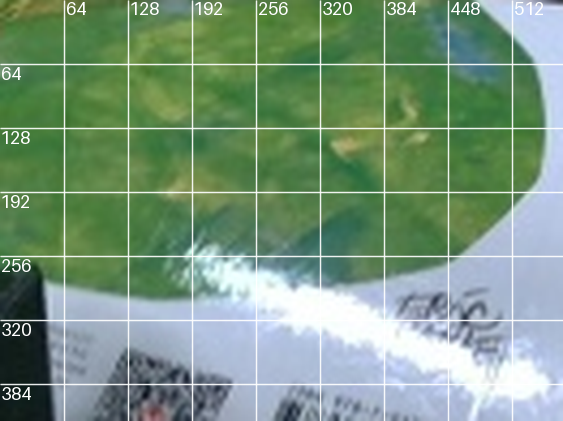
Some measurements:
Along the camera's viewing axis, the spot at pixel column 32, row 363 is 89 mm out.
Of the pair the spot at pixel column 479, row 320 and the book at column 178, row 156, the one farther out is the book at column 178, row 156.
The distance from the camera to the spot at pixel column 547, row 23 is 123 mm.
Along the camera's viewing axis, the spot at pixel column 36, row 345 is 90 mm out.
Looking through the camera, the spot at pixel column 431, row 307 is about 97 mm away.
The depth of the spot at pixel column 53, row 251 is 112 mm.
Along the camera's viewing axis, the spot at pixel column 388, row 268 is 101 mm out.
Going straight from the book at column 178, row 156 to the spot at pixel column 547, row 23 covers 50 mm.
